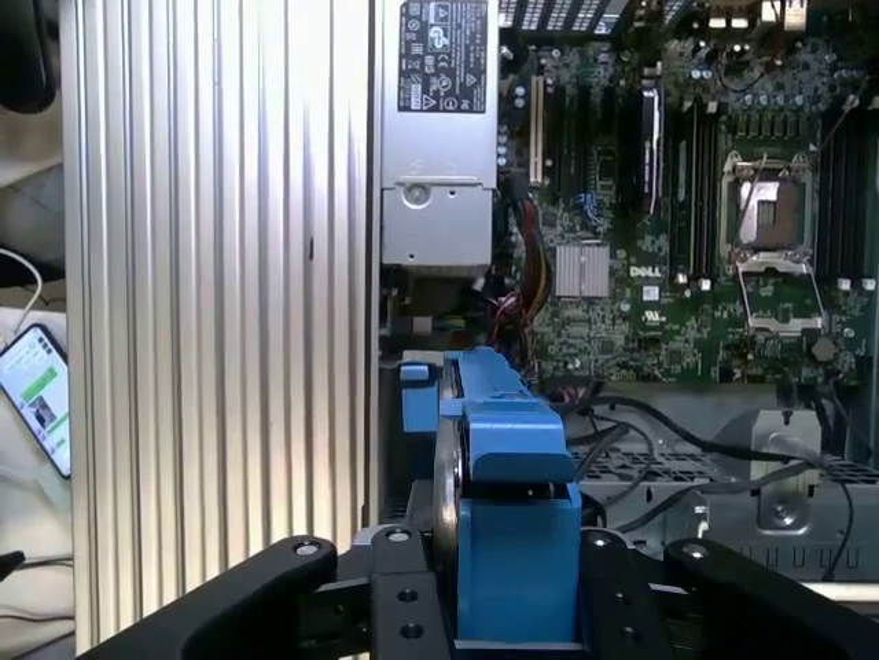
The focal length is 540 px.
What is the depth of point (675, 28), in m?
0.424
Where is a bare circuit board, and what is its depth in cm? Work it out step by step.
Location: (651, 303)
Endpoints: (688, 40), (688, 381)
Size in pixels = 381 - 40 = 341 px
Real size ~ 27.9 cm
Distance = focal length * real size / size in pixels = 540 * 27.9 / 341 = 44.2 cm
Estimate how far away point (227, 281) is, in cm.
47.7
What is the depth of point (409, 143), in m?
0.304
